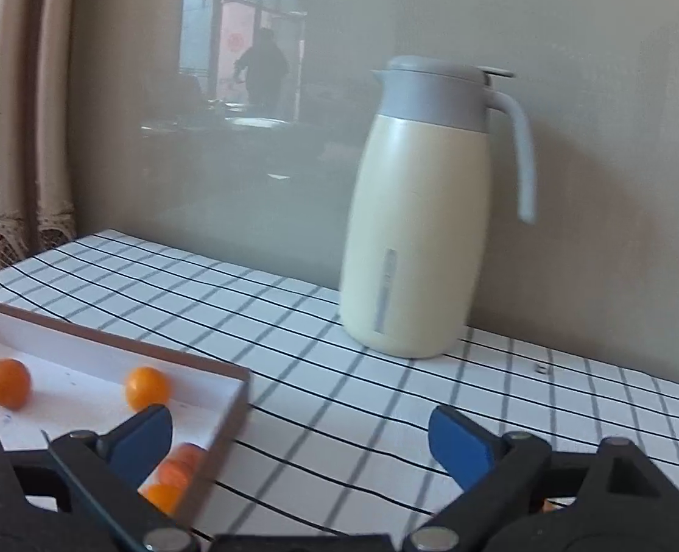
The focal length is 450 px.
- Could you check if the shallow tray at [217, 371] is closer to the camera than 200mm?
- No
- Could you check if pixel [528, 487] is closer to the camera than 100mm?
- Yes
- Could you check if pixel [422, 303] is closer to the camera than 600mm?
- Yes
